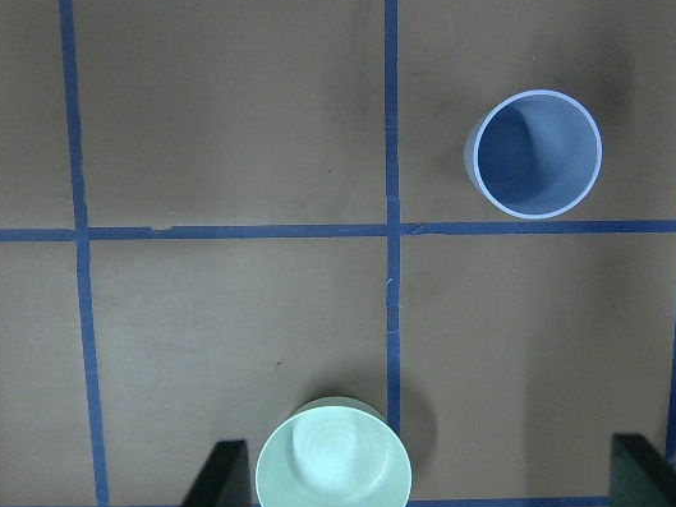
With respect to the gripper tips, the lateral displacement of the mint-green bowl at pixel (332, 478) is 54 millimetres to the left.
Counting only the direction the gripper points, the mint-green bowl is ahead of the jaw tips by 319 millimetres.
The up/down move of the end effector in its own frame that lines it up with the mint-green bowl is 181 millimetres down.
